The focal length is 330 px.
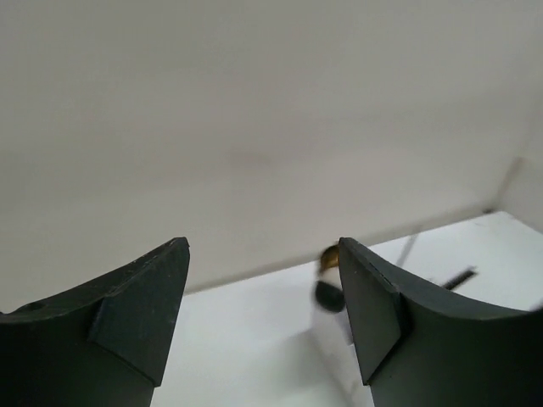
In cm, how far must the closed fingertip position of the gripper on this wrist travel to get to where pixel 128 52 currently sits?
31.8

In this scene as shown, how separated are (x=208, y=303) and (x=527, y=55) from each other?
2.363 feet

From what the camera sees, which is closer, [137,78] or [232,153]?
[137,78]

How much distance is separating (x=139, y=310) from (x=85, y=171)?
14.84 inches

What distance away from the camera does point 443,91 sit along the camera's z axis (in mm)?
567

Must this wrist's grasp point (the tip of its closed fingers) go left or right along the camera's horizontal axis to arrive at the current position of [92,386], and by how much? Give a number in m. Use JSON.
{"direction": "left", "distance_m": 0.035}

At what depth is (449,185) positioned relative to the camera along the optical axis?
0.72 metres

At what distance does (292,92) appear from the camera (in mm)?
460

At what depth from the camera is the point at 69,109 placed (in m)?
0.37

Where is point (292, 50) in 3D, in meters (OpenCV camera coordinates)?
(0.024, -0.204, 0.427)

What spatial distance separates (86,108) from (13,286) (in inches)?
11.08

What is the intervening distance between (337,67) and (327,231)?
0.31 metres

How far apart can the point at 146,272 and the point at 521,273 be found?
761mm

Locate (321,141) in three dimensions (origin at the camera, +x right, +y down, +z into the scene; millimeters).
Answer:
(76, -106, 526)

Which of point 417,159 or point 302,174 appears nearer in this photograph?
point 302,174

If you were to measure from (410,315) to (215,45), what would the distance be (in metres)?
0.40

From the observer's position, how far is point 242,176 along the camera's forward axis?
50.5 centimetres

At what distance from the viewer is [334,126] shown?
1.705ft

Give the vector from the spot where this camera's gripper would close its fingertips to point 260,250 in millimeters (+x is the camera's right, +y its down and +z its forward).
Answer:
(-19, 61, 458)

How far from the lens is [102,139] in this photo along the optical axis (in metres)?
0.40

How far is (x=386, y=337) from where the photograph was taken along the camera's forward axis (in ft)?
0.28

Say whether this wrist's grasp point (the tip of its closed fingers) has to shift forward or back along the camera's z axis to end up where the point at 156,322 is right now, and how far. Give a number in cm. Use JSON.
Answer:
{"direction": "back", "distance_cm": 4.0}

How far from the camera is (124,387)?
0.09m

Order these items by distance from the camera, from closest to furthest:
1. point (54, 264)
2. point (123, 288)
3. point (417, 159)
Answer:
point (123, 288) → point (54, 264) → point (417, 159)

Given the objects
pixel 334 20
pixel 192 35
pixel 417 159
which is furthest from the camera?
pixel 417 159

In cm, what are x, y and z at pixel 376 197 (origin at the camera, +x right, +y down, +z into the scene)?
(20.1, -2.0, 65.3)

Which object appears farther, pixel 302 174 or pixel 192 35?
pixel 302 174
